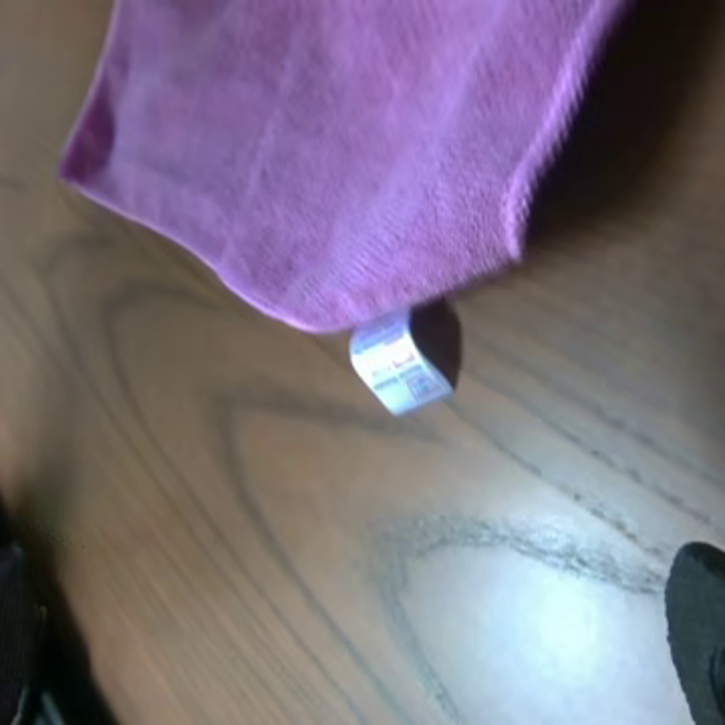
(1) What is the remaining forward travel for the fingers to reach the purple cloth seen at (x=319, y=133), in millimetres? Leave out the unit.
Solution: 160
